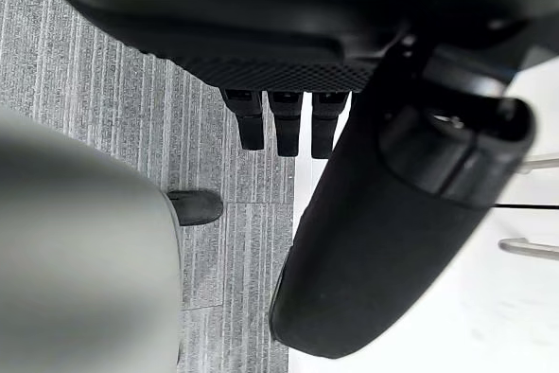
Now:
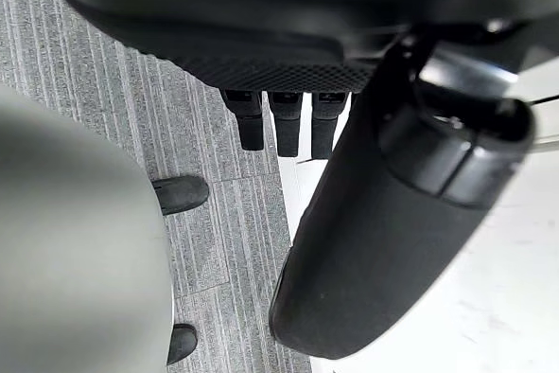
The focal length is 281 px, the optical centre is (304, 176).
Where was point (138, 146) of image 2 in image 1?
[166, 155]
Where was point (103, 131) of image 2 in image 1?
[137, 135]
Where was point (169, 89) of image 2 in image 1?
[207, 108]
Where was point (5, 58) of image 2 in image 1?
[62, 52]
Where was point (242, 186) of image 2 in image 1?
[255, 211]
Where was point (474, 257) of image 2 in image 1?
[485, 345]
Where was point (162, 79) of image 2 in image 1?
[202, 97]
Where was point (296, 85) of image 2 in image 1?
on the gripper
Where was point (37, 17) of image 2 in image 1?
hidden
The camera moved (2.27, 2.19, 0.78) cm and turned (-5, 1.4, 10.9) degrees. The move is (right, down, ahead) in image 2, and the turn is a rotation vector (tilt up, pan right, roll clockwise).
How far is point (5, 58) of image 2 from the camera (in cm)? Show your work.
In image 1: (62, 52)
Lens distortion: too large to triangulate
Depth by eye ≈ 45.2 cm
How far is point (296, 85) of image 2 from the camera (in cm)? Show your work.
In image 1: it moves with the camera, so can't triangulate
Depth by eye ≈ 8.5 cm
